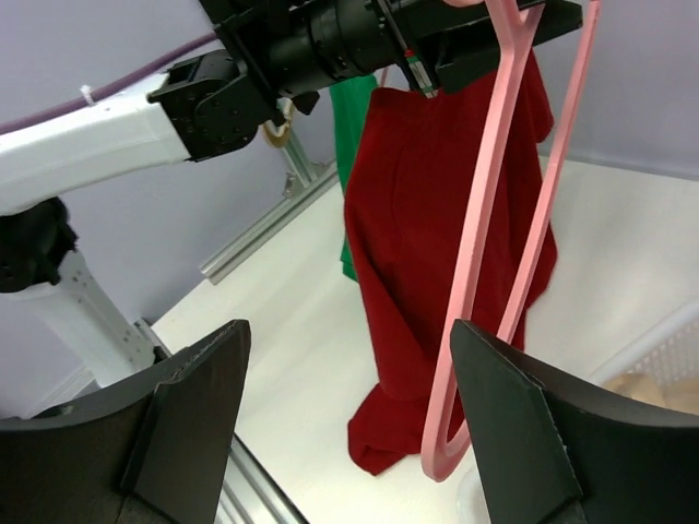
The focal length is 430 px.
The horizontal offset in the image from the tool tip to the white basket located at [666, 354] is 12 in to the right.
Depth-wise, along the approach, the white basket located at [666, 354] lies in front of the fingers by 5 in.
